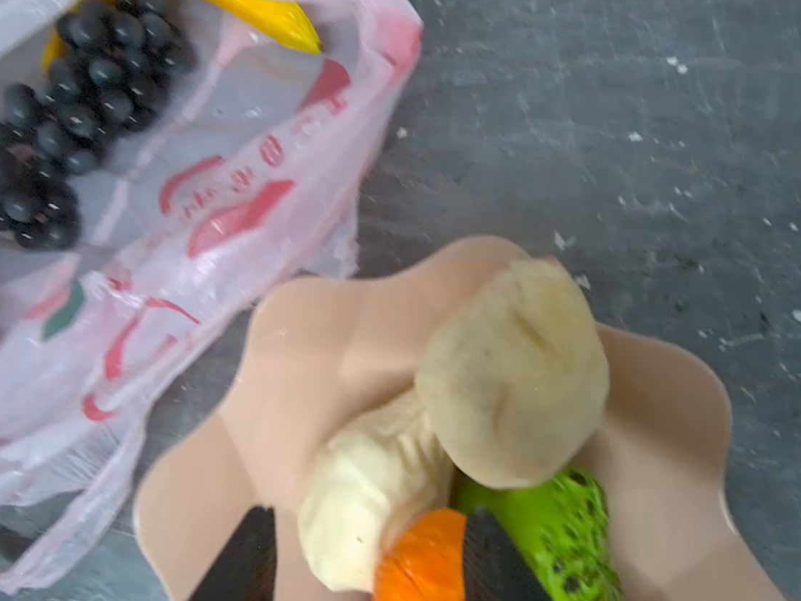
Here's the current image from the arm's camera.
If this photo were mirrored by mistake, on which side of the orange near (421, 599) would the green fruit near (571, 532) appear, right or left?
Left.
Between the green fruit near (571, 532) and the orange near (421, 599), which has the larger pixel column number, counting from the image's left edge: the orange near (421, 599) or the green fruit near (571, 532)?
The green fruit.
